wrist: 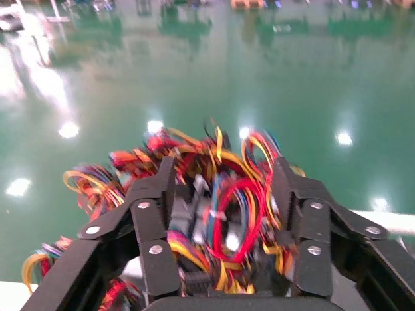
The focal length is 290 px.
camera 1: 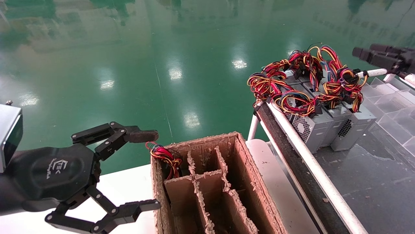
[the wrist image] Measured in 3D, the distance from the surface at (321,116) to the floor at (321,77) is 0.74 m.
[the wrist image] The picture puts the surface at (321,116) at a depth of 2.49 m.
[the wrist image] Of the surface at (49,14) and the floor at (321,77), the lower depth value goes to the floor at (321,77).
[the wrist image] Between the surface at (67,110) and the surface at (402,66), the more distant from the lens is the surface at (402,66).
